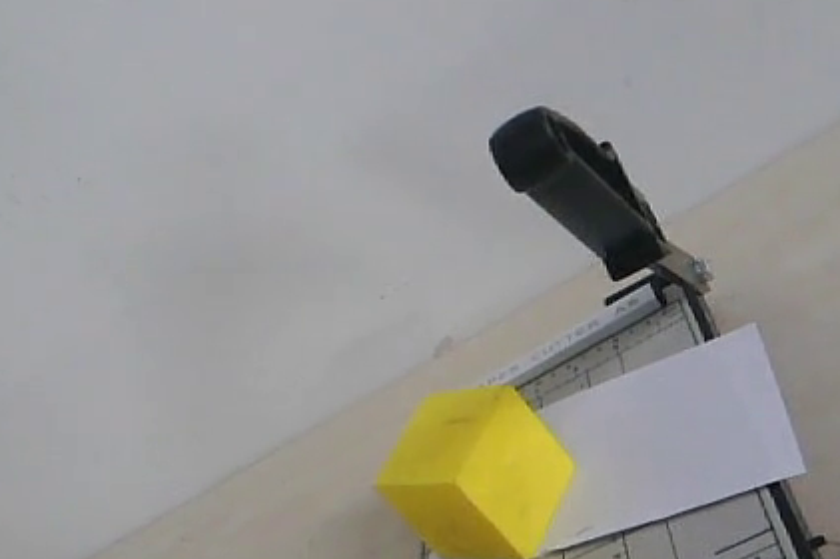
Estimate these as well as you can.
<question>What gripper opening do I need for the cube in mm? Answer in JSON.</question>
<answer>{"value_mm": 89}</answer>
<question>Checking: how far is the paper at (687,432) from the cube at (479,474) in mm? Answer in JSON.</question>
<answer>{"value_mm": 99}</answer>
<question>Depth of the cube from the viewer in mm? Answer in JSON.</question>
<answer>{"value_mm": 443}</answer>
